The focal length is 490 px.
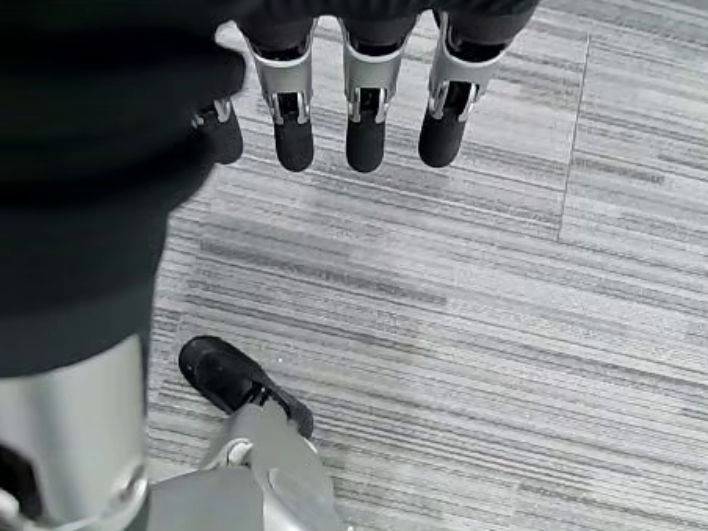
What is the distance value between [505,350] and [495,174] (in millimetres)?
223

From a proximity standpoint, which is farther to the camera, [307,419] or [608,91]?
[608,91]

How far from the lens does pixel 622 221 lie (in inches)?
25.82

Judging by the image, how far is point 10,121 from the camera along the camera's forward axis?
0.134 feet

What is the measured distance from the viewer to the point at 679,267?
65.4cm

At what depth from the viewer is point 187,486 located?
26.6 cm

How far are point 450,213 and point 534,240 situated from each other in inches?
4.36

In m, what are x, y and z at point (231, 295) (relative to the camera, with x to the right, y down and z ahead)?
(-0.156, 0.037, 0.616)

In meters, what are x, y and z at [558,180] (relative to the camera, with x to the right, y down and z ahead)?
(0.262, -0.110, 0.658)

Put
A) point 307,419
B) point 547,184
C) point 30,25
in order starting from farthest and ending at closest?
point 547,184 → point 307,419 → point 30,25

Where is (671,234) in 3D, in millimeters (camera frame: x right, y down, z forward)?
(401, -40, 659)

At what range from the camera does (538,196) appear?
0.652 meters

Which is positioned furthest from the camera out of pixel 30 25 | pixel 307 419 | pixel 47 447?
pixel 307 419

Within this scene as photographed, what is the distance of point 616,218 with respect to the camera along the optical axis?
656 mm

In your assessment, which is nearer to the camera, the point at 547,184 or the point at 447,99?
the point at 447,99

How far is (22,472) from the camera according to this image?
0.065 meters

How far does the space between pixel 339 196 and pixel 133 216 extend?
0.592m

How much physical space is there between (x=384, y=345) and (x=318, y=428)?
4.95 inches

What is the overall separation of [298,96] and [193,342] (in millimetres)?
495

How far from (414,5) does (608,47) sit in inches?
29.47

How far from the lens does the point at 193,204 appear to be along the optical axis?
2.057 ft

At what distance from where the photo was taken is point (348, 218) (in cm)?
63.3

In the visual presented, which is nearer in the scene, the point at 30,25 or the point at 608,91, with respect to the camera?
the point at 30,25
